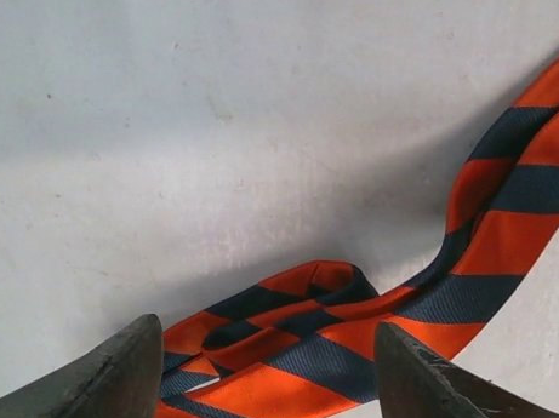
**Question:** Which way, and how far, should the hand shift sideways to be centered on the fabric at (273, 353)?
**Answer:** 3 mm right

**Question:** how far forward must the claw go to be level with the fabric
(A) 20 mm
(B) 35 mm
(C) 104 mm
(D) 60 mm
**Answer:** A

